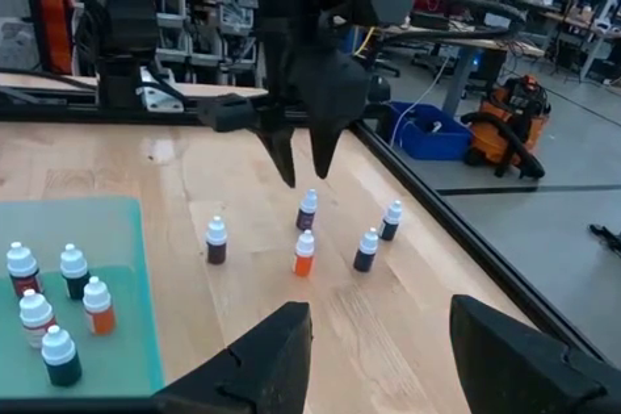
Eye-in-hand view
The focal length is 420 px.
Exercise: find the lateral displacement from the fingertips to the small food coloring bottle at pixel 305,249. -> 4.5 cm left
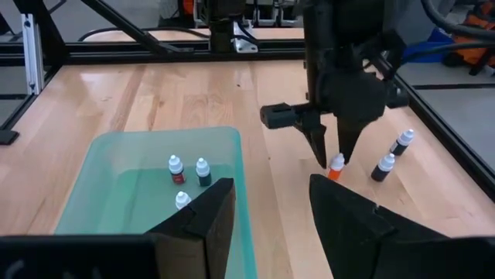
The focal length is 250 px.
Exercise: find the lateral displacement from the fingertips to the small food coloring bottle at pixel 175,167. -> 10.7 cm left
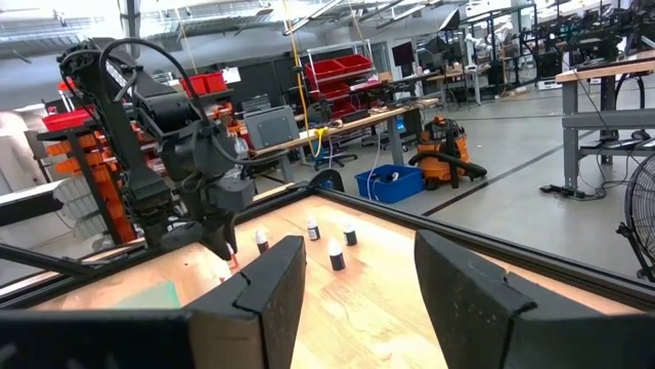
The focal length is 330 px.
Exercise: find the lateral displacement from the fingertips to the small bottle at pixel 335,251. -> 0.3 cm left
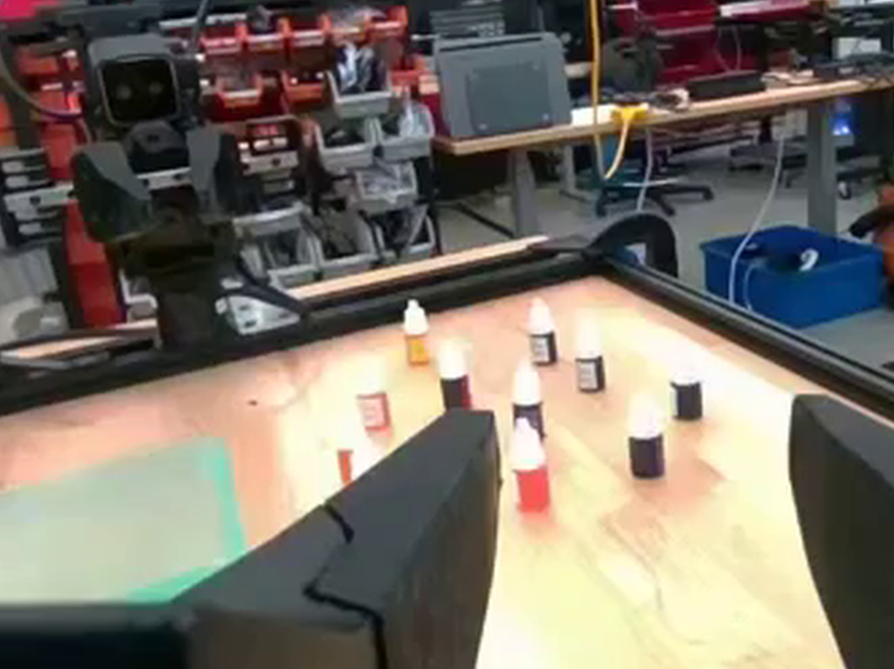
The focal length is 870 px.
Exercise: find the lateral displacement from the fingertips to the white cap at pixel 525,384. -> 3.5 cm left
